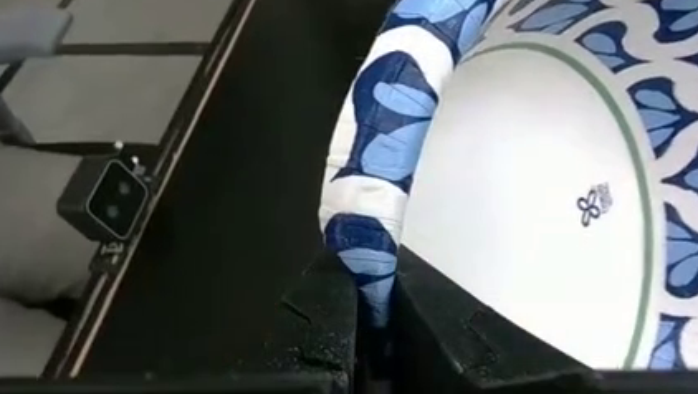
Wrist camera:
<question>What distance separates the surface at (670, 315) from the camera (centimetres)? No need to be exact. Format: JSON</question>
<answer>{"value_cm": 18}</answer>
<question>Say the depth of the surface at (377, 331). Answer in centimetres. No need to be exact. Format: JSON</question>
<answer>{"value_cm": 9}</answer>
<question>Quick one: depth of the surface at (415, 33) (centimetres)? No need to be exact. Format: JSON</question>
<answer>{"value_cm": 10}</answer>
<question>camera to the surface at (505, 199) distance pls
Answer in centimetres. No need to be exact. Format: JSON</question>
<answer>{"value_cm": 15}</answer>
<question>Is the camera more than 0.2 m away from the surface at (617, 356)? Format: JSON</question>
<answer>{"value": false}</answer>
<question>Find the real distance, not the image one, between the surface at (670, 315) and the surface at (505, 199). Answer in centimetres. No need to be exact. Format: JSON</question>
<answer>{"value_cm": 7}</answer>
